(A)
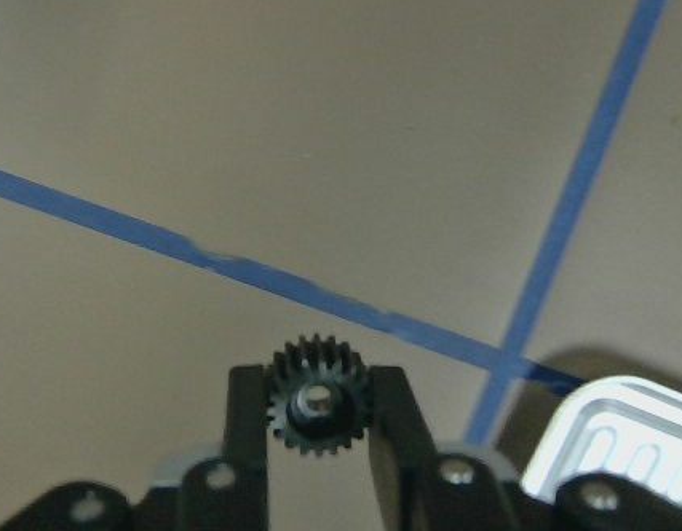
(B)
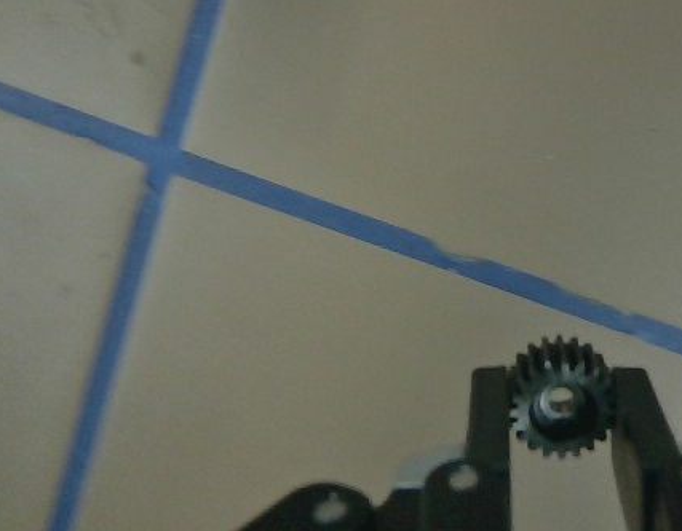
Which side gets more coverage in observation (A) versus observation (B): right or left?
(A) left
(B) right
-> B
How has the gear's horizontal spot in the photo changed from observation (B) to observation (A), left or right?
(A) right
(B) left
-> B
